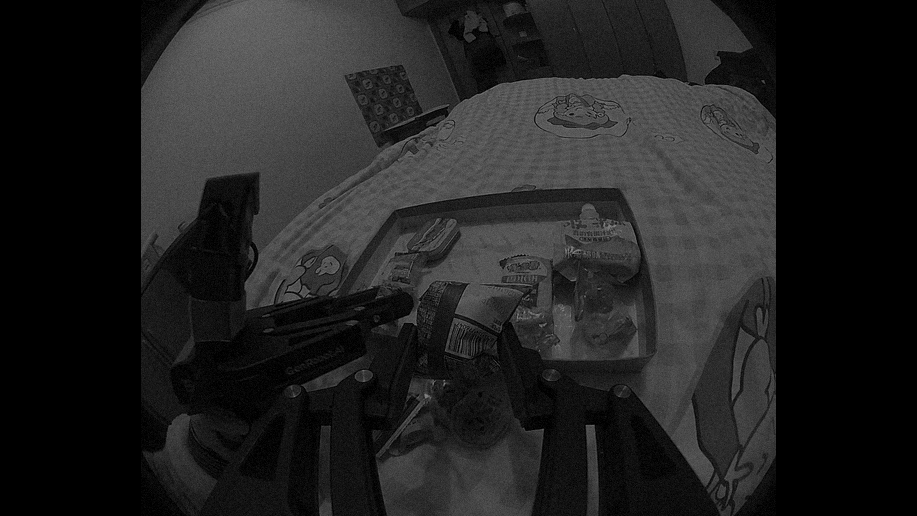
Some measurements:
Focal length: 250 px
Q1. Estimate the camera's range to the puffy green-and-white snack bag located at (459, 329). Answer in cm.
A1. 10.4 cm

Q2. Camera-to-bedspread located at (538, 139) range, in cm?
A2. 47.3 cm

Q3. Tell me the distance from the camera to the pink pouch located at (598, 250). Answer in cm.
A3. 16.1 cm

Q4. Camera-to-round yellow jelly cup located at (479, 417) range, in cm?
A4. 12.9 cm

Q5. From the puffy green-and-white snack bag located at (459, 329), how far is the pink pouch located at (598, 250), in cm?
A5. 12.4 cm

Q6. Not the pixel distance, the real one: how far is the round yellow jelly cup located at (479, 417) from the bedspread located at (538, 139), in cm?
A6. 52.5 cm

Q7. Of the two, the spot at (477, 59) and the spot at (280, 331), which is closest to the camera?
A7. the spot at (280, 331)

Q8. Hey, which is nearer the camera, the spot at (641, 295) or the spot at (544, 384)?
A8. the spot at (544, 384)

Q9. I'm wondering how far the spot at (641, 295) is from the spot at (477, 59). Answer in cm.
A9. 347.0 cm

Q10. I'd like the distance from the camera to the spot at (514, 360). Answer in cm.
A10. 8.7 cm

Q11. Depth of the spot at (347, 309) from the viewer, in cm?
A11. 17.4 cm

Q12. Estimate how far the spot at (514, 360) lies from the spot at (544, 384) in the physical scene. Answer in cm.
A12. 1.8 cm

